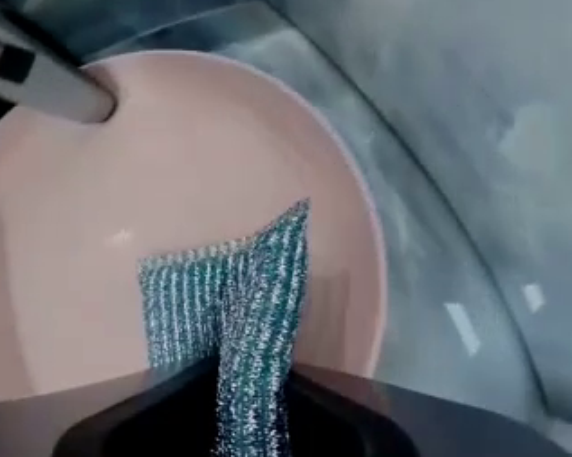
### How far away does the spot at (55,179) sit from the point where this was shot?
about 137 millimeters

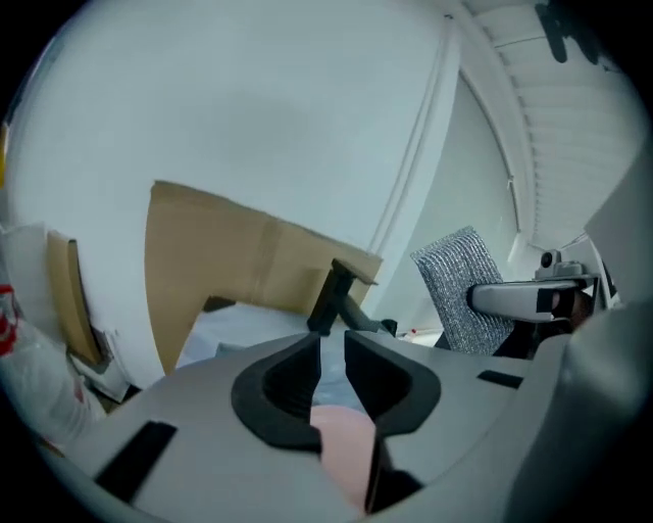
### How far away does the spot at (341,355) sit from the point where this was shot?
about 300 millimeters

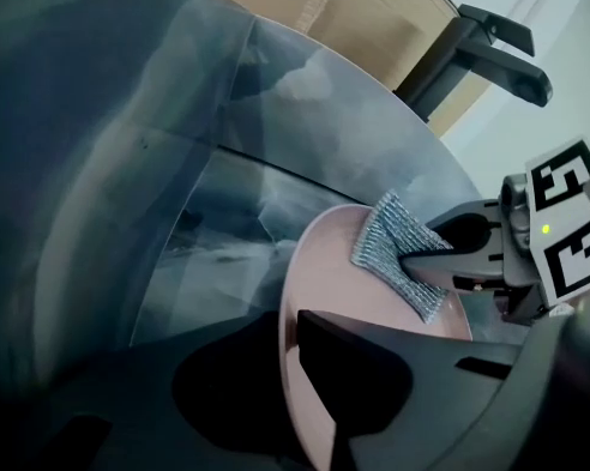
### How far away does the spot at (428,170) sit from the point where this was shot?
about 194 millimeters

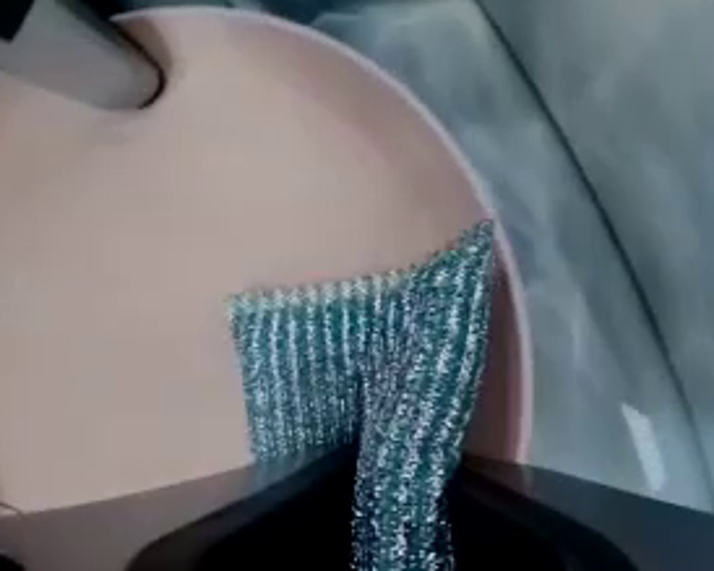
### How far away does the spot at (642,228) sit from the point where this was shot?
about 115 millimeters

